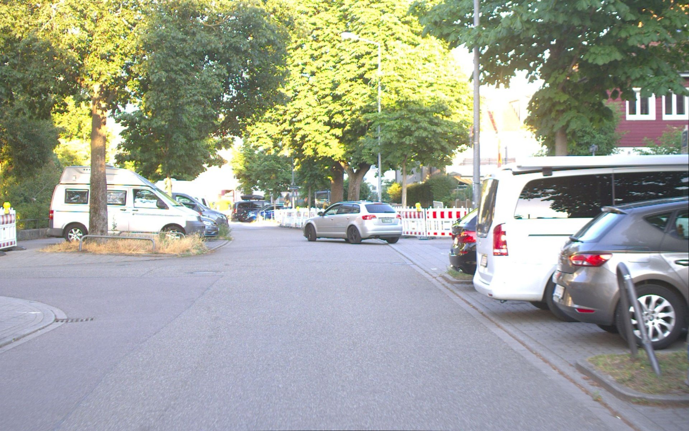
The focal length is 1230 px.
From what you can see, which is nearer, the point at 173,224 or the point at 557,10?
the point at 557,10

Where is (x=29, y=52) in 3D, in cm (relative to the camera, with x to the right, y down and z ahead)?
(-803, -405, 3160)

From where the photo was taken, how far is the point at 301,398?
30.5 feet

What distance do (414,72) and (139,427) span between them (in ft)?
153

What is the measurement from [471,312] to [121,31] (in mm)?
17804

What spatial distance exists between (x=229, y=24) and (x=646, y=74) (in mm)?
15730

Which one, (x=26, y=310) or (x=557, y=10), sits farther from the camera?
(x=557, y=10)

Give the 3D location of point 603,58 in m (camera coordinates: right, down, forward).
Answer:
(4.35, -2.52, 20.46)

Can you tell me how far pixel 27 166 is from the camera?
45.7 meters

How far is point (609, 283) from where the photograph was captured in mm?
11636

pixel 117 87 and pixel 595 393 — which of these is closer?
pixel 595 393

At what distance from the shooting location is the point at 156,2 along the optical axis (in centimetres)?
3129

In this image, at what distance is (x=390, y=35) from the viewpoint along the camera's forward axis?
63749 mm

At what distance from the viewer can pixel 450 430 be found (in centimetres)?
814

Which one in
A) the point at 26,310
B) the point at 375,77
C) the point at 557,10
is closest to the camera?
the point at 26,310

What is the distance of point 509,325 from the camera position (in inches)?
578

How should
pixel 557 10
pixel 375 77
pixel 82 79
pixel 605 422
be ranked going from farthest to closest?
1. pixel 375 77
2. pixel 82 79
3. pixel 557 10
4. pixel 605 422

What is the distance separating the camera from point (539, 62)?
77.5 feet

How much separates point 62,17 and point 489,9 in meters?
14.0

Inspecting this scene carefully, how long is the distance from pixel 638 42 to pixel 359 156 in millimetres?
48497

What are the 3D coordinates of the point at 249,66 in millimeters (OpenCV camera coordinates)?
(-2455, -3829, 32733)

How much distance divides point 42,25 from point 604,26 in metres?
18.3

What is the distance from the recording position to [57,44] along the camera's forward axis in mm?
30769
